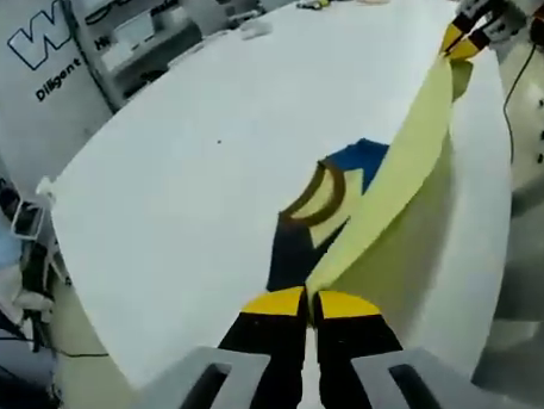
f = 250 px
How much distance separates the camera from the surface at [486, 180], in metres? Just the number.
0.326
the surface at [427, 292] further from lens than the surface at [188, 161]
No
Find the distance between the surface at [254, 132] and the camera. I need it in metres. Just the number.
0.525
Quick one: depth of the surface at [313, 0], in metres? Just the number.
0.986
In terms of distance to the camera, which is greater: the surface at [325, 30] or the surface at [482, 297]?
surface at [325, 30]
